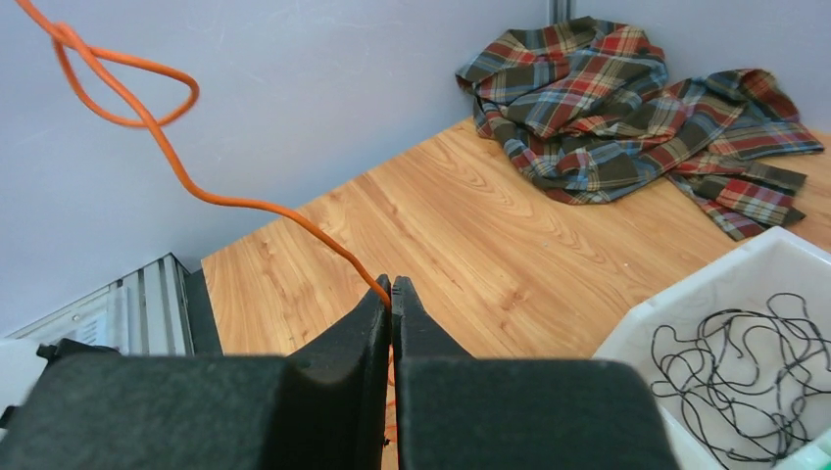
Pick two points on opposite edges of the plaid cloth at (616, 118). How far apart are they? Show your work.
True size ≈ 43.6 cm
Edges: (458, 84), (784, 154)
Size in the image = sqrt((784 - 458)^2 + (154 - 84)^2) = 333 px
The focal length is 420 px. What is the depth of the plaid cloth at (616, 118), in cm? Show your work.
Depth = focal length * true size / size in the image = 420 * 43.6 / 333 = 55.0 cm
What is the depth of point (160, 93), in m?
0.498
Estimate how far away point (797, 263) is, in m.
0.306
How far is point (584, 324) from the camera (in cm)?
38.5
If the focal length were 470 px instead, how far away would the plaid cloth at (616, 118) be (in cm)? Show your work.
Depth = focal length * true size / size in the image = 470 * 43.6 / 333 = 61.5 cm
